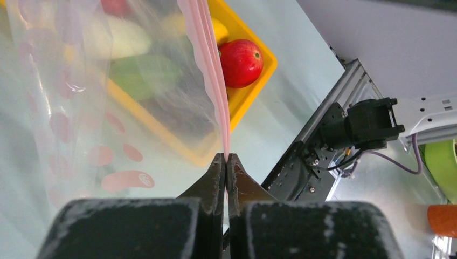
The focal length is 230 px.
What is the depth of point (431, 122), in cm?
35.4
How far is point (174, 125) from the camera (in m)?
0.348
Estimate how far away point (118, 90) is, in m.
0.316
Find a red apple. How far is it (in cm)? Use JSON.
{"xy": [242, 59], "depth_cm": 36.0}
